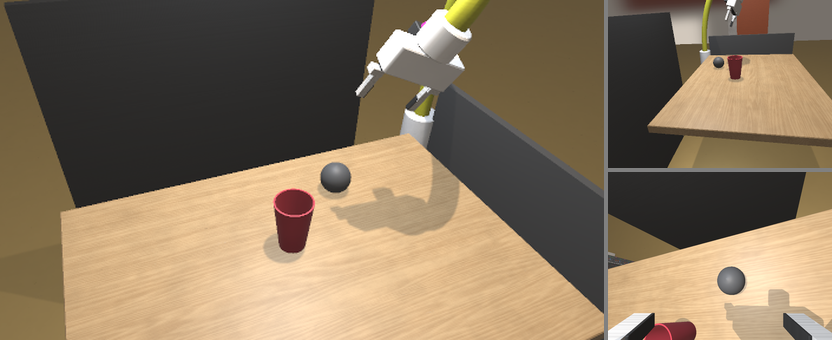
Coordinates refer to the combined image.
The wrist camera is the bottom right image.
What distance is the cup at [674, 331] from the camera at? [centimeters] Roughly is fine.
28

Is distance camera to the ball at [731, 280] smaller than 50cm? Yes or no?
Yes.

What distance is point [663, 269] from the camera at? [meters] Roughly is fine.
0.46

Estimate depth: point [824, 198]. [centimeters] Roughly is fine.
100

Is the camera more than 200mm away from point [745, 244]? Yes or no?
Yes.

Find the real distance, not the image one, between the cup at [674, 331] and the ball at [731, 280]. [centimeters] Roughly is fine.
16

